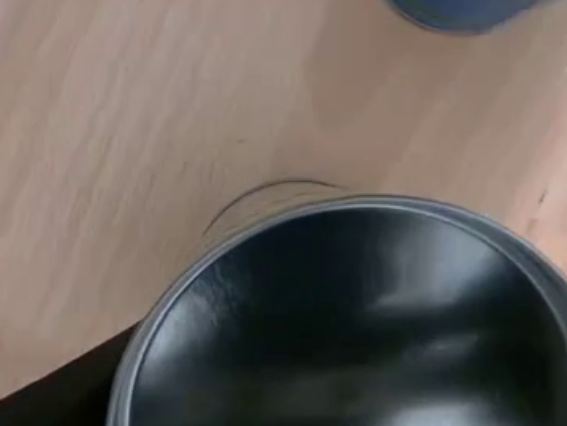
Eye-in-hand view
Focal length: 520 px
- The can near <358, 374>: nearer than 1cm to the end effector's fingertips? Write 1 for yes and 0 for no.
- 0
